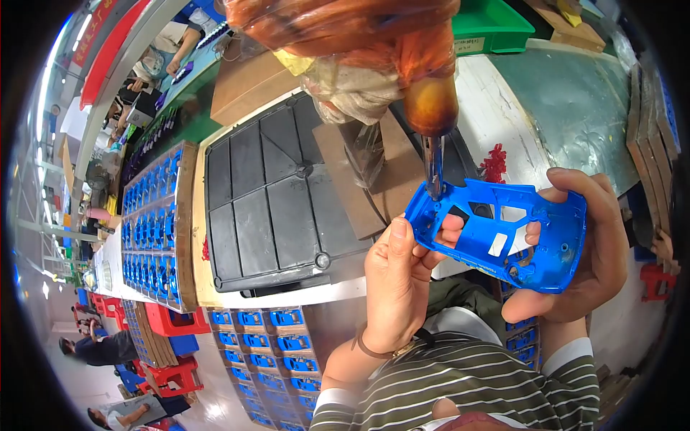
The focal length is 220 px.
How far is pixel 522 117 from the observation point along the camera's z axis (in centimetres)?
28.7

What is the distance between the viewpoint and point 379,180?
235 millimetres

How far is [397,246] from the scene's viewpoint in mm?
153

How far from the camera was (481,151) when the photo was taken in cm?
30.3

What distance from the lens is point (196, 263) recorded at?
17.48 inches

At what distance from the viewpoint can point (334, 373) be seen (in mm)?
280

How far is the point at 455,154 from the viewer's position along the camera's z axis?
9.29 inches

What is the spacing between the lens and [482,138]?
30.5cm
